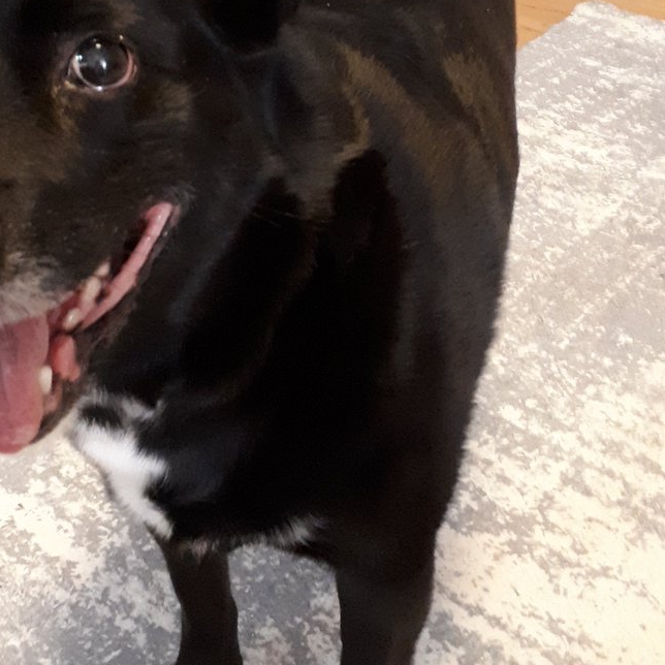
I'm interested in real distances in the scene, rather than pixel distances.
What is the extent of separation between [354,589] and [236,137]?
0.43 metres

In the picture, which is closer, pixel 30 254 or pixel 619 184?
pixel 30 254

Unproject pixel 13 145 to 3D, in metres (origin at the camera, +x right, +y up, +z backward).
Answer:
(-0.24, 0.14, -0.79)

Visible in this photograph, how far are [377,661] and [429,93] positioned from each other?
588 mm

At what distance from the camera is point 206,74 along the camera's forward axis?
88cm

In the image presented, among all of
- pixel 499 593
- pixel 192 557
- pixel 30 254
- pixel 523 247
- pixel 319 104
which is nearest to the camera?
pixel 30 254

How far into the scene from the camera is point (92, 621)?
4.35 feet

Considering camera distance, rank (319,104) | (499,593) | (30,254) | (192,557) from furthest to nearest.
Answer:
(499,593)
(192,557)
(319,104)
(30,254)

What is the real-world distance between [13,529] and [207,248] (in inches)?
27.5

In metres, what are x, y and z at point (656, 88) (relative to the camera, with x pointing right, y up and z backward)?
(0.69, 0.52, -2.36)

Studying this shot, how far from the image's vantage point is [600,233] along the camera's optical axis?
194 cm

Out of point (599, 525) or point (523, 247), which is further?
point (523, 247)

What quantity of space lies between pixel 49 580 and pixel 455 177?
0.71 metres

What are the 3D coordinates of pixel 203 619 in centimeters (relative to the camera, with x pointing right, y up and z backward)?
(-14, -31, -118)

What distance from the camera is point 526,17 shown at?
2644 mm

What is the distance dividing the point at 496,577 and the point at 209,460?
1.88 feet

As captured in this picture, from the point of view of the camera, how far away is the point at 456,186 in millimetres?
1123

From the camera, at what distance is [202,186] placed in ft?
2.84

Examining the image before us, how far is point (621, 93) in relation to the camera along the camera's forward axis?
2.34 m

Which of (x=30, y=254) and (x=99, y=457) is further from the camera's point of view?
(x=99, y=457)

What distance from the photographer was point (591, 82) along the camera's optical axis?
93.2 inches

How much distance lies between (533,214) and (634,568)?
0.75m

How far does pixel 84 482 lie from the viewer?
149cm
